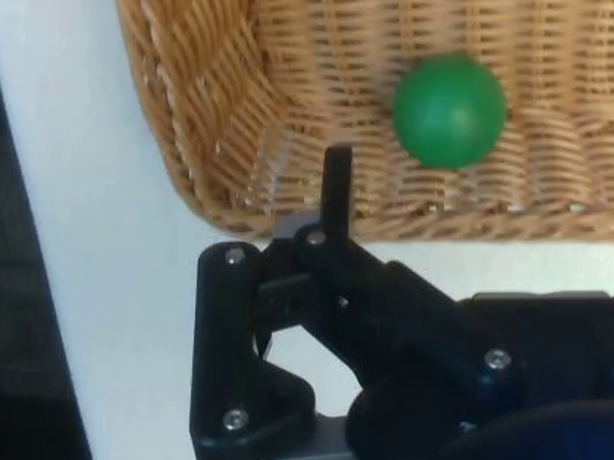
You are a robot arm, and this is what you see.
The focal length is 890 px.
Before I do anything, I need to know how wide the ball seen at (448, 106) is.
(A) 3.6 in
(B) 1.7 in
(B) 1.7 in
Give the depth of the ball seen at (448, 106) relative to the camera.
(A) 20.0 in
(B) 13.1 in
(B) 13.1 in
